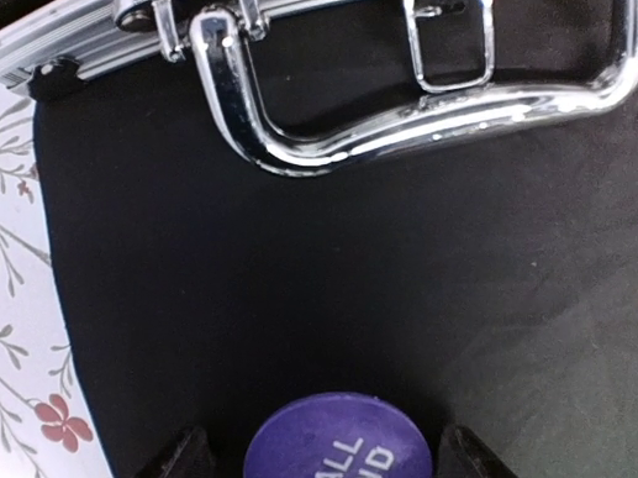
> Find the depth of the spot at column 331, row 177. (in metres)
0.092 m
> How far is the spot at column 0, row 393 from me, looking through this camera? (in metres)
0.097 m
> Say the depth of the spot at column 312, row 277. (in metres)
0.093 m
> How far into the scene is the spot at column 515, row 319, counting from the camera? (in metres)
0.092 m
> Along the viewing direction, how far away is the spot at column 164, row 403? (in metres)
0.095 m
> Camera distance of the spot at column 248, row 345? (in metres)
0.094 m
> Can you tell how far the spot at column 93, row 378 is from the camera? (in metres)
0.095 m
